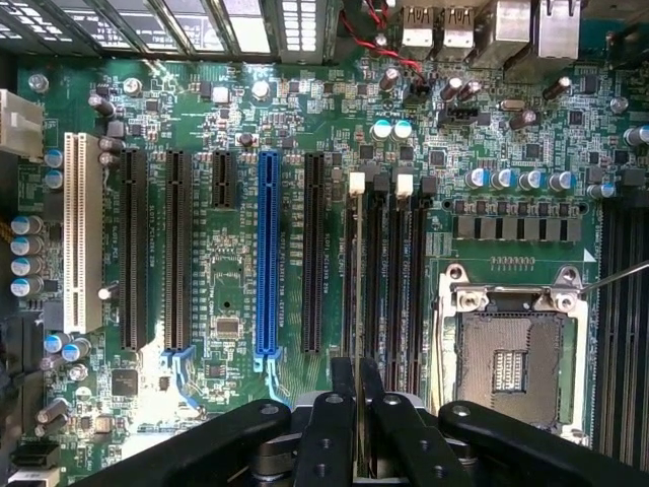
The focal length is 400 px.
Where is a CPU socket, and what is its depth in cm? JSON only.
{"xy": [506, 354], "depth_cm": 18.9}
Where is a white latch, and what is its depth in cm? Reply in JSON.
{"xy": [356, 184], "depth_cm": 16.9}
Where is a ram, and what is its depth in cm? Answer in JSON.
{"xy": [356, 304], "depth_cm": 18.4}
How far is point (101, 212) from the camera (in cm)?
18.0
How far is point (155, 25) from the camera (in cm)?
15.6
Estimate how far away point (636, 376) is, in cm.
19.2
